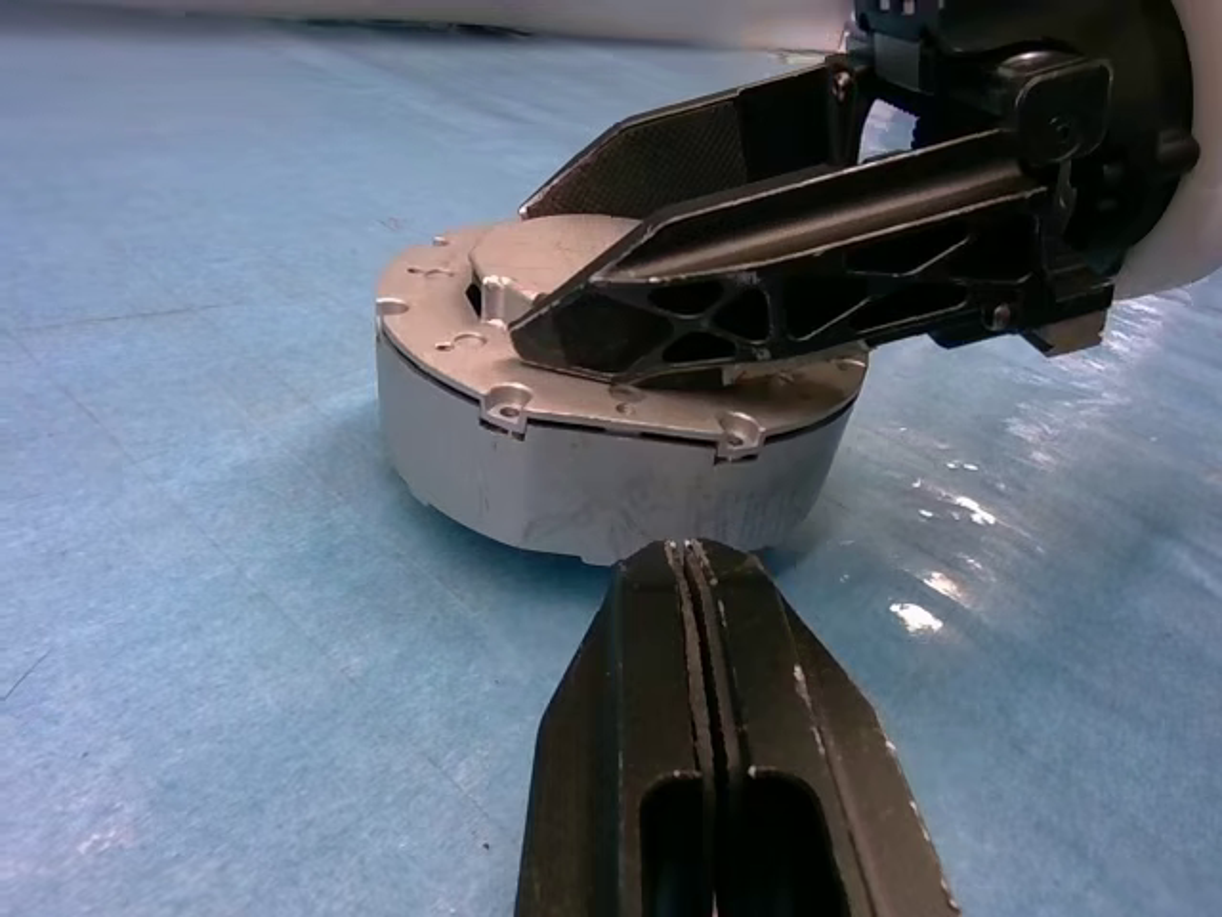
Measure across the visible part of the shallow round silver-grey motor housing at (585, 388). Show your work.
True size: about 8.3 cm
Endpoints: (376, 307), (823, 480)
Apparent size = sqrt((823 - 376)^2 + (480 - 307)^2) = 479 px
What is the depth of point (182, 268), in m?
0.212
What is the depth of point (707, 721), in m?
0.065
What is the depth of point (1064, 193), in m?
0.107
